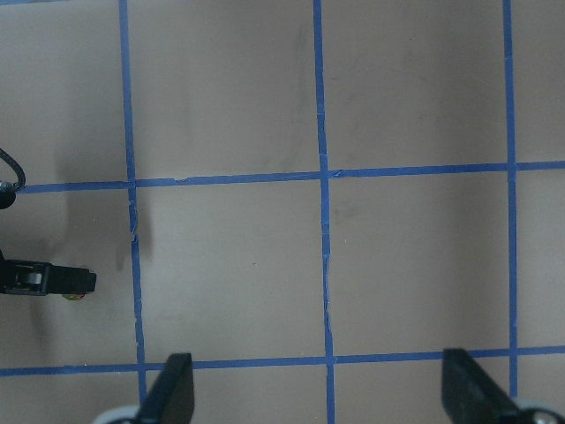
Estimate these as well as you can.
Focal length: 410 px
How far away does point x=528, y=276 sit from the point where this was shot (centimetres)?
52.4 cm
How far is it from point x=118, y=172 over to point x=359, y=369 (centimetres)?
39.9 cm
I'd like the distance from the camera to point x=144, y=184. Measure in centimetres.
51.9 cm
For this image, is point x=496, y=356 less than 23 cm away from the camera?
no
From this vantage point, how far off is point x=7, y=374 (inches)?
21.0 in
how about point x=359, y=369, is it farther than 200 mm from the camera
yes
